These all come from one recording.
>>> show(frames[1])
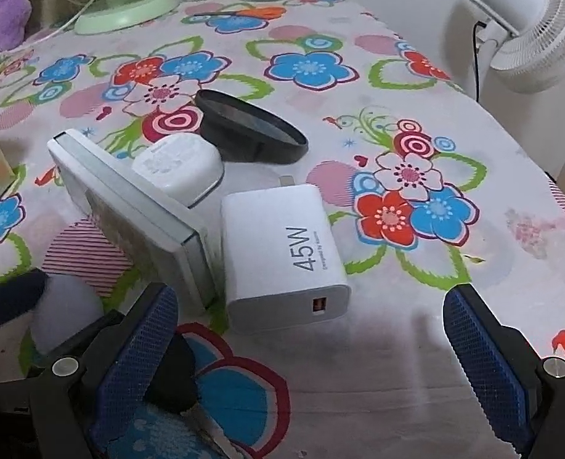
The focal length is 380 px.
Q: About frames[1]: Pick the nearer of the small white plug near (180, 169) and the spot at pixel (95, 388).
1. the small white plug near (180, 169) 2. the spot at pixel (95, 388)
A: 2
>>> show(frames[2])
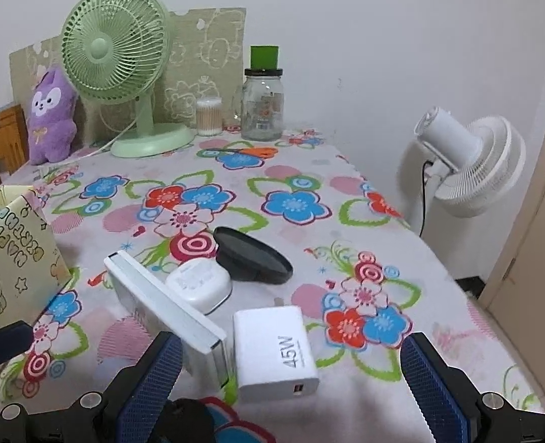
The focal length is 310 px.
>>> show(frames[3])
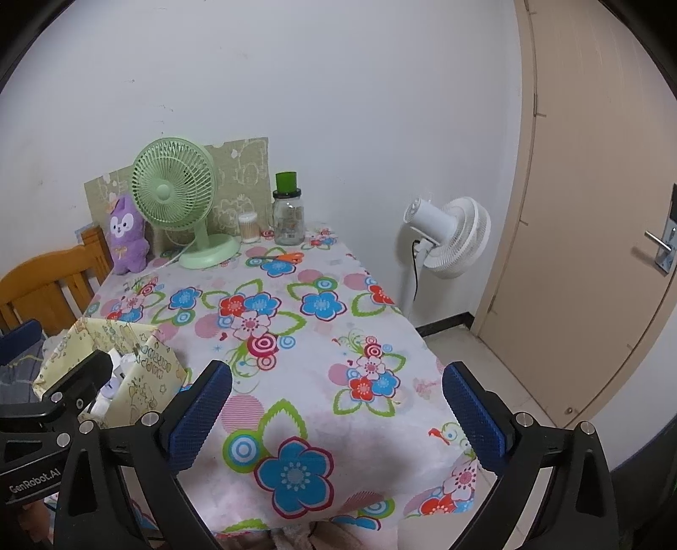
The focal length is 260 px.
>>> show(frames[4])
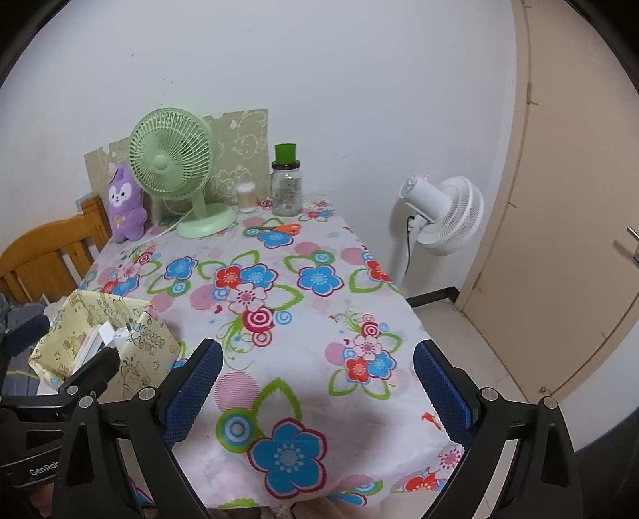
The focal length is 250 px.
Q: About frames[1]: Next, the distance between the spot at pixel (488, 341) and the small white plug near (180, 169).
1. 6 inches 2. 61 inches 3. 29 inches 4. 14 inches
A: 1
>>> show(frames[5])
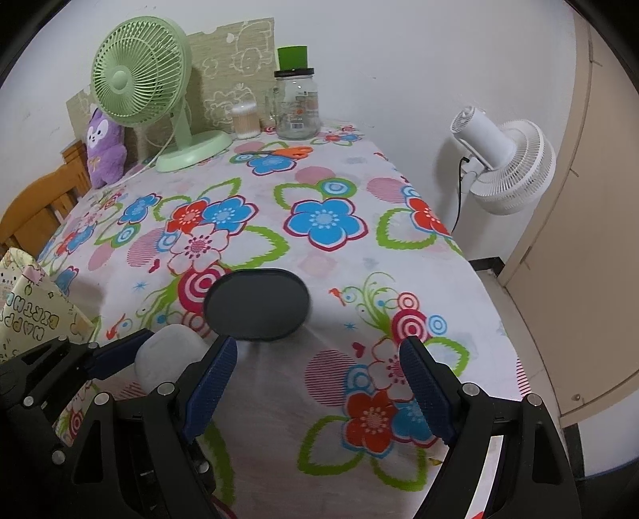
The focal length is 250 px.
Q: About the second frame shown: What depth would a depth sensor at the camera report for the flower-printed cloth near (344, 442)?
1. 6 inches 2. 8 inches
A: 1
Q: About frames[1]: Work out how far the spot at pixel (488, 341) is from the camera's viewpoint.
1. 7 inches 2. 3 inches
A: 2
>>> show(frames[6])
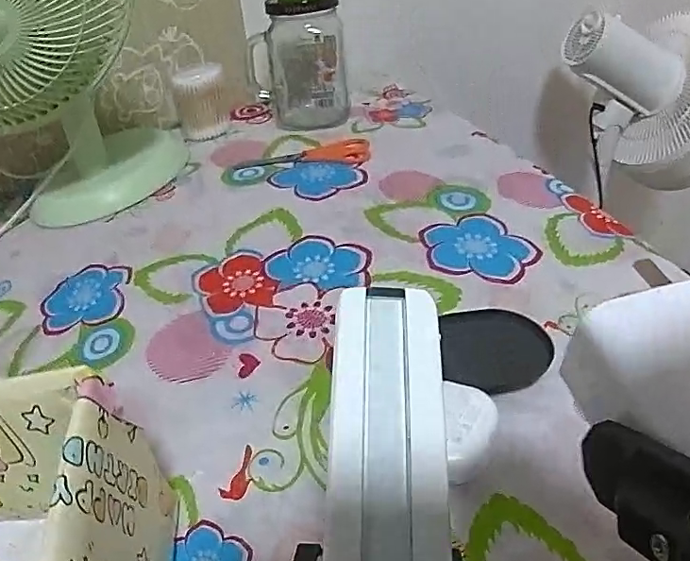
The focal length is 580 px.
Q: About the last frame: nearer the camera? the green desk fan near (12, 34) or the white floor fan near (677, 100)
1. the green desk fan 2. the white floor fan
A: 1
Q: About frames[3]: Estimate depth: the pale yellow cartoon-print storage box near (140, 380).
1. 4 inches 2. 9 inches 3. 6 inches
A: 2
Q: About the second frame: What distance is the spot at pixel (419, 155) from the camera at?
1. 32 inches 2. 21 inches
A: 1
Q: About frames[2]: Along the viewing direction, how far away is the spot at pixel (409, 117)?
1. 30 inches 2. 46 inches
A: 1
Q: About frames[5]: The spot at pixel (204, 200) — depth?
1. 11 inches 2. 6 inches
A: 1
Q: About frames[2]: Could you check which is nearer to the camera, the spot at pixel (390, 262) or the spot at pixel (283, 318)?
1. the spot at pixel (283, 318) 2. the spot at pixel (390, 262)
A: 1
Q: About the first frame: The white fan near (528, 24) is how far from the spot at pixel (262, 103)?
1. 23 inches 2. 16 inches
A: 1
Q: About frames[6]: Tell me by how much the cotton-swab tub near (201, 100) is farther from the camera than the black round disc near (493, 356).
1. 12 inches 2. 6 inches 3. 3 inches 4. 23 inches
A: 1
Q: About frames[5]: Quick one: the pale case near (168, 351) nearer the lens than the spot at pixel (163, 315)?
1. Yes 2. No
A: 1
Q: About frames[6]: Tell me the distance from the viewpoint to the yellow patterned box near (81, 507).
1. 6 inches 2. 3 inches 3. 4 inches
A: 1
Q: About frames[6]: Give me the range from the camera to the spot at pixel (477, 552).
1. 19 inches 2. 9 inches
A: 2
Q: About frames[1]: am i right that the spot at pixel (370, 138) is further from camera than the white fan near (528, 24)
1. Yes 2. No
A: 2
